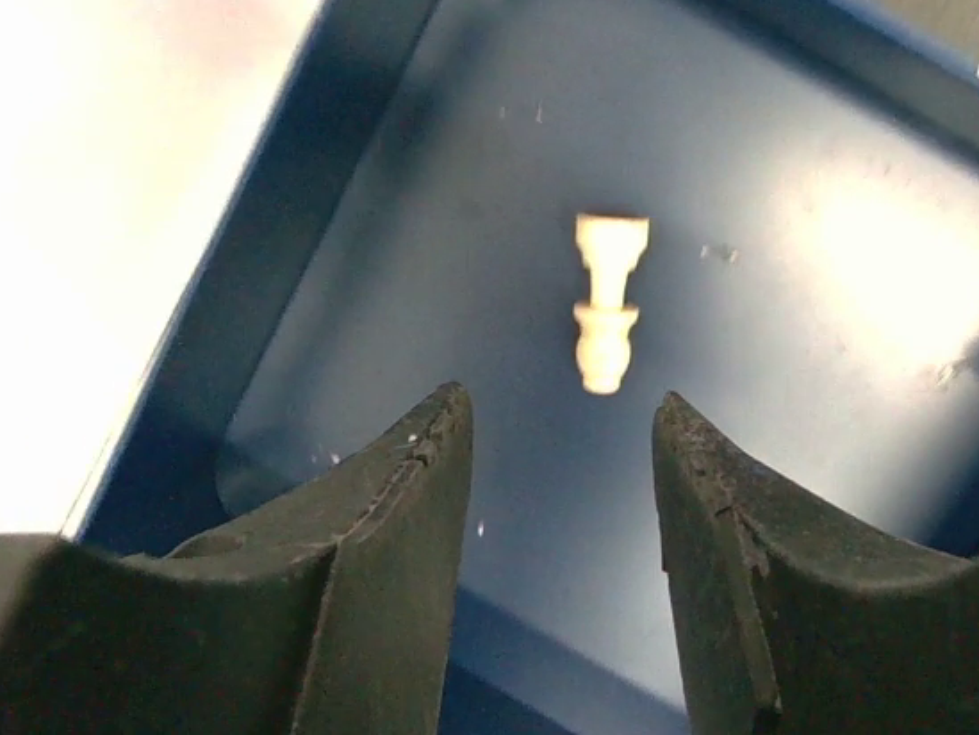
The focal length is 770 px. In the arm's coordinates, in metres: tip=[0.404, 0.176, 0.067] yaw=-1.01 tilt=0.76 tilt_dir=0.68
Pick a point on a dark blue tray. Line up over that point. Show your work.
Dark blue tray: pixel (571, 61)
Going straight down, the gripper lands at: (578, 368)
Gap right in the image ≈ -0.004 m
Gap up in the image ≈ 0.073 m
Image right, in the arm's axes = (cos(yaw), sin(yaw)) = (cos(-1.01), sin(-1.01)) = (0.532, -0.847)
Image up, in the arm's axes = (-sin(yaw), cos(yaw)) = (0.847, 0.532)
Move = gap right · image right + gap up · image up = -0.004 · (0.532, -0.847) + 0.073 · (0.847, 0.532) = (0.060, 0.042) m
Target = tip + move = (0.404, 0.176) + (0.060, 0.042) = (0.464, 0.218) m
Length of the move = √(0.060² + 0.042²) = 0.073 m
Lined up to begin with (within 0.02 m)? 0.073 ≥ 0.02, so no
